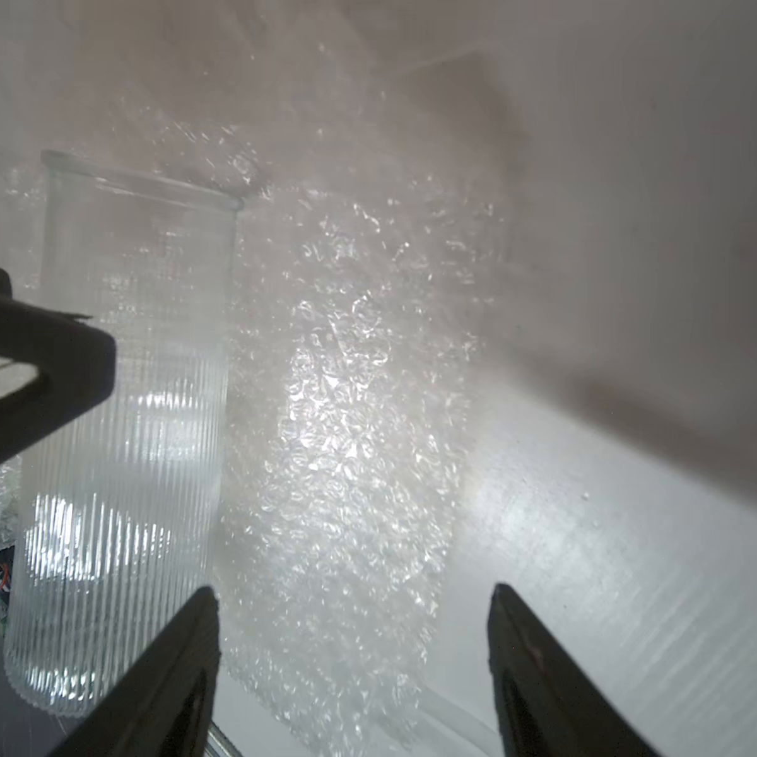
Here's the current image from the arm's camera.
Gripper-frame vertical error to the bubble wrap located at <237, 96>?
up by 104 millimeters
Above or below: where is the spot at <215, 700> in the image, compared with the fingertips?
below
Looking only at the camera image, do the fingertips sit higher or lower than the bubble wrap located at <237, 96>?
lower
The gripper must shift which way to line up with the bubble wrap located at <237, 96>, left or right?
left
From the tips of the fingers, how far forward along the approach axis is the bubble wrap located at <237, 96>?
around 127 millimeters
